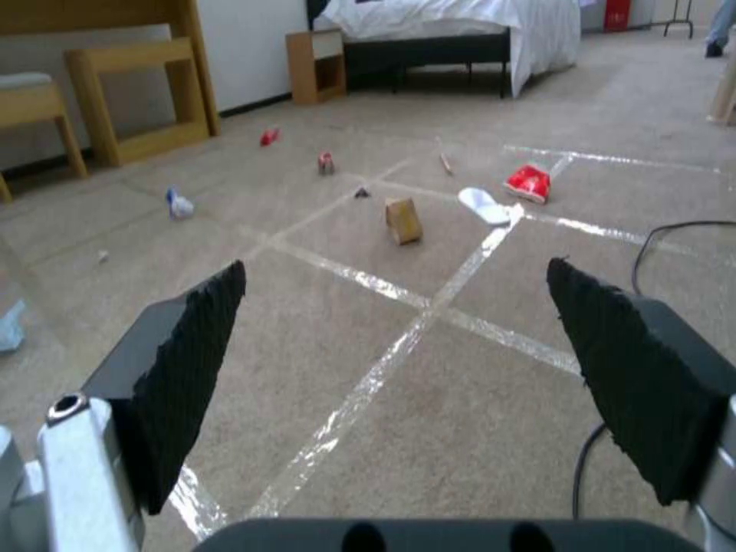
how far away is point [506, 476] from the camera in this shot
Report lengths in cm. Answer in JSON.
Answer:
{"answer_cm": 55.0}
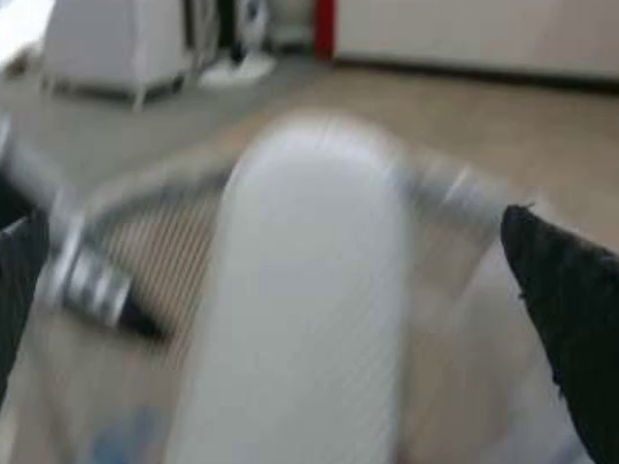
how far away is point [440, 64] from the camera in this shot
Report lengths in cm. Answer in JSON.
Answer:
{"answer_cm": 229.8}
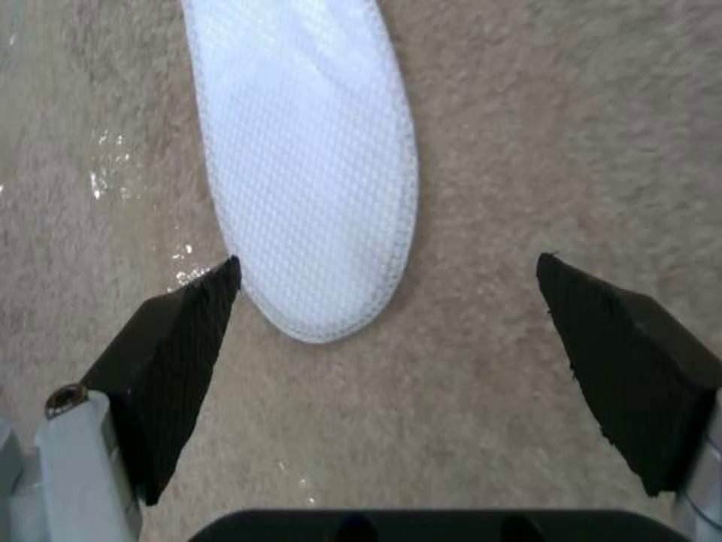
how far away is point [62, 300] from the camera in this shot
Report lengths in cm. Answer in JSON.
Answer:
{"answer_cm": 25.6}
